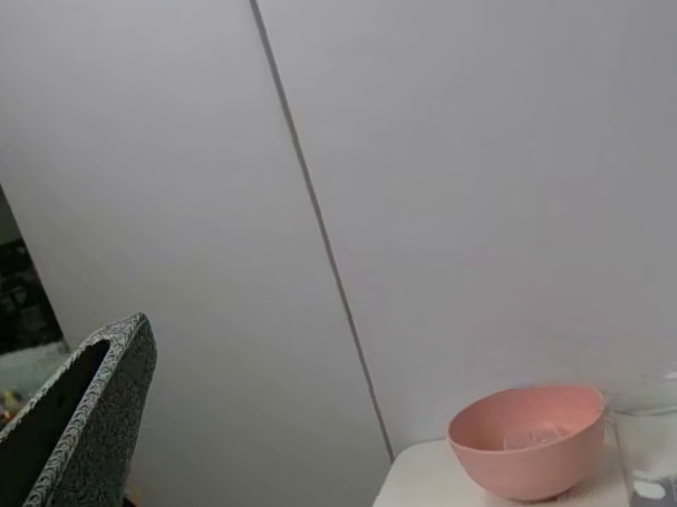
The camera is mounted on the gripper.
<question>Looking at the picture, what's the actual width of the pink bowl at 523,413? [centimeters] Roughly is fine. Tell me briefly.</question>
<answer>The breadth of the pink bowl at 523,413 is about 14 centimeters.</answer>
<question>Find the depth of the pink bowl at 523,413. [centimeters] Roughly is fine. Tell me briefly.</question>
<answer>Measured from the camera, the pink bowl at 523,413 is 73 centimeters away.</answer>
